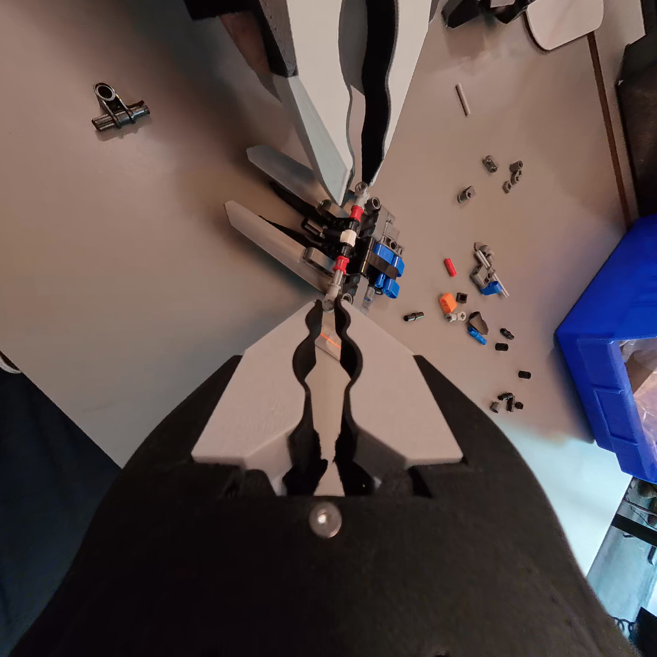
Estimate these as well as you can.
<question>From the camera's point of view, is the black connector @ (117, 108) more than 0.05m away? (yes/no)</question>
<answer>Yes.</answer>
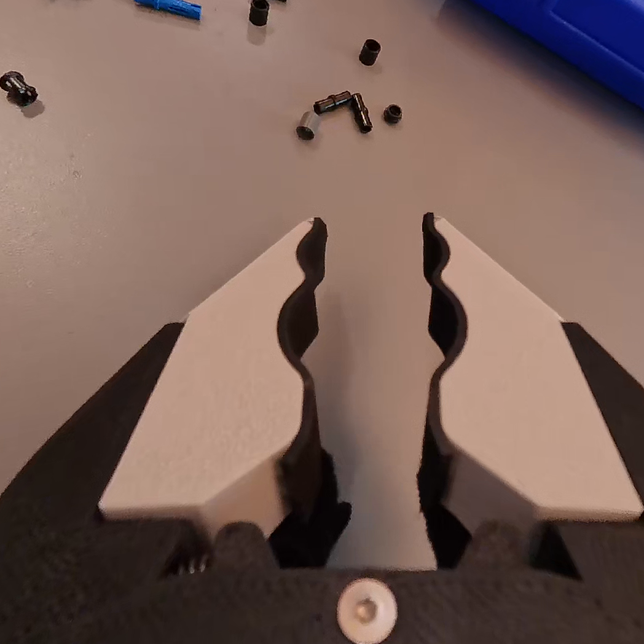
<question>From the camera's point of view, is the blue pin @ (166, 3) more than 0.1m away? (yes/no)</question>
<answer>Yes.</answer>
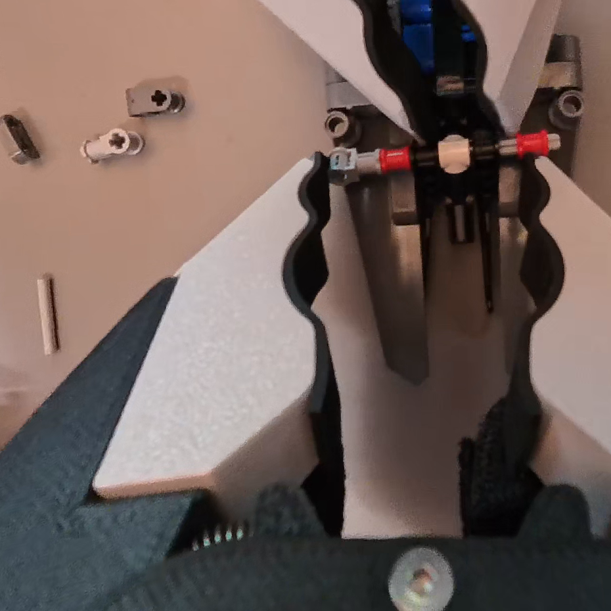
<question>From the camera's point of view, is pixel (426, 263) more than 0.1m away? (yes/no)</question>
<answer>Yes.</answer>
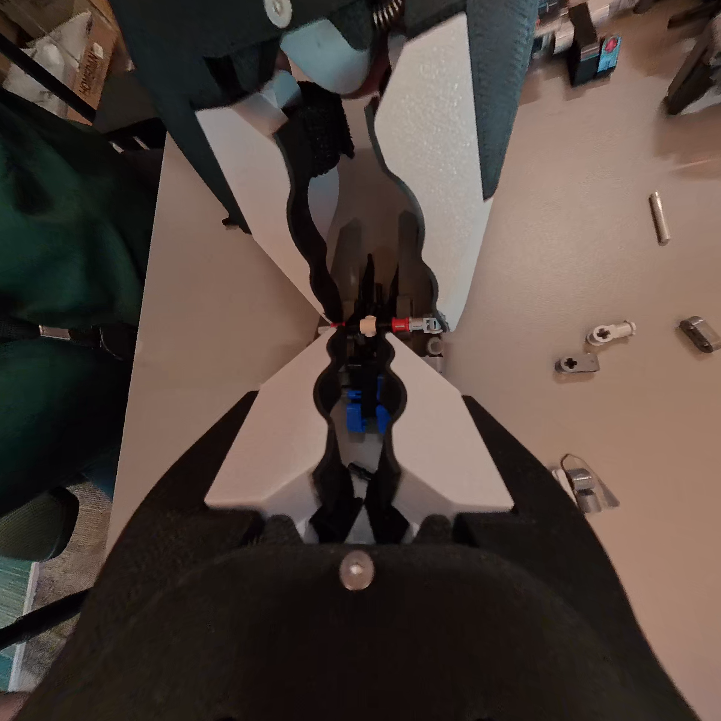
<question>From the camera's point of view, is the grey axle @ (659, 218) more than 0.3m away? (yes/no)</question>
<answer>No.</answer>
